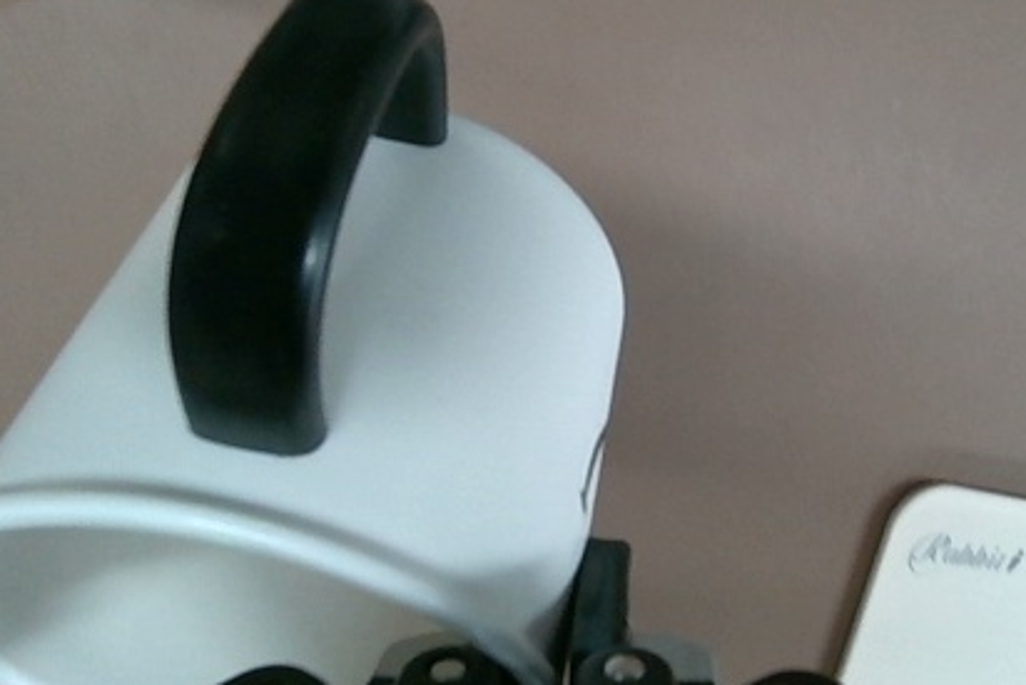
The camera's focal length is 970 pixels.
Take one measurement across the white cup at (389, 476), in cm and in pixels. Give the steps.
Actual size ~ 7.8 cm
Endpoints: (115, 277), (564, 603)
Apparent size = sqrt((564 - 115)**2 + (603 - 277)**2) = 555 px
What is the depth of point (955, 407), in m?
0.593
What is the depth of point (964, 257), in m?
0.576
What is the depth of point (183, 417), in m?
0.114
